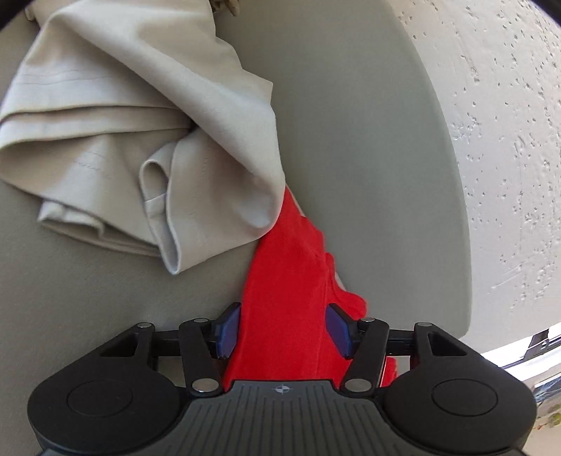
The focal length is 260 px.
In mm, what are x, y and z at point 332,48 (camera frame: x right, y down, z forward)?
(59, -241, 245)

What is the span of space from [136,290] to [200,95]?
0.268 feet

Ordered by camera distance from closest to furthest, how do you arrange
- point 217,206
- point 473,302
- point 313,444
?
1. point 313,444
2. point 217,206
3. point 473,302

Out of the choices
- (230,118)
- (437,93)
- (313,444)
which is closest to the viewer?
(313,444)

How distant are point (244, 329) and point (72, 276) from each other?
0.302ft

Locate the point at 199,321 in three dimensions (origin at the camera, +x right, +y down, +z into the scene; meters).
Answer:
(-0.034, 0.030, 0.099)

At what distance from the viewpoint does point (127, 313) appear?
0.275 ft

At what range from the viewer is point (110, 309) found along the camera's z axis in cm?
7.8

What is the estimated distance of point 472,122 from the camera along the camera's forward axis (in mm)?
359

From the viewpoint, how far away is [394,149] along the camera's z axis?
0.308 m

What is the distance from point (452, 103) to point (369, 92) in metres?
0.229

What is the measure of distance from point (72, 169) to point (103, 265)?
0.123ft

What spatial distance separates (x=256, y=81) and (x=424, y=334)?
0.178 meters

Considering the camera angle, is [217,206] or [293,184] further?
[293,184]

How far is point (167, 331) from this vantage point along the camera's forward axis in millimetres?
91

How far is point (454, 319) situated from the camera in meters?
0.477

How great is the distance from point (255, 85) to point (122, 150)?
0.339 feet

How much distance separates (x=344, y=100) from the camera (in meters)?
0.275

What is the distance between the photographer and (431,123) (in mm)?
300

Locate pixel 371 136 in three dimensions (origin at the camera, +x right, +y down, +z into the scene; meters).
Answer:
(0.112, -0.140, 0.297)

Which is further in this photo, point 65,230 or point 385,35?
point 385,35

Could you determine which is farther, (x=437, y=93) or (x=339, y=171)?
(x=437, y=93)

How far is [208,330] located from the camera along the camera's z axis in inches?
3.88
